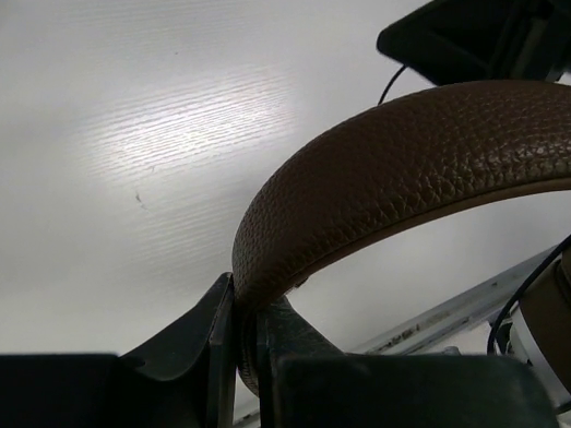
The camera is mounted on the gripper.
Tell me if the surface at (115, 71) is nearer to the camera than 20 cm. Nope
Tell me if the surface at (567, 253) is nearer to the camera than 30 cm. Yep
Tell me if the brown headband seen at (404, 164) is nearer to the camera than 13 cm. Yep
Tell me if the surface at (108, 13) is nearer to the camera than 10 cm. Nope
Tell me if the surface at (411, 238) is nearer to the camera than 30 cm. Nope
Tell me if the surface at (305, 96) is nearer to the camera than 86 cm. Yep
